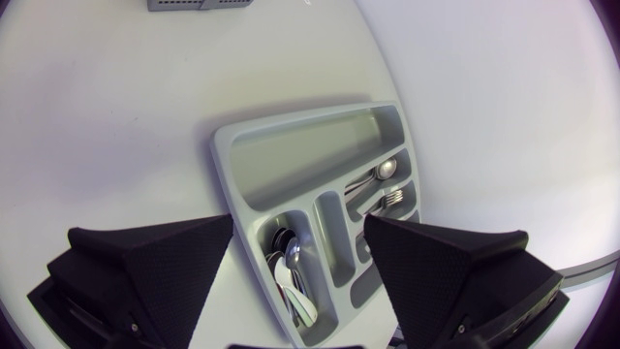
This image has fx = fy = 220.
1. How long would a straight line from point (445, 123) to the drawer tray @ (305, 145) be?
47.9 centimeters.
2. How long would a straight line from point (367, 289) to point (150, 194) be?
31.0 centimeters.
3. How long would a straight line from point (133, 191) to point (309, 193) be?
16.8 centimeters.
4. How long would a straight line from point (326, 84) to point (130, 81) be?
28.0 centimeters.
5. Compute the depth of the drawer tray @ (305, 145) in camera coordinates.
28.4 centimeters.
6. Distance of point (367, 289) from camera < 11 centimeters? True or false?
False.
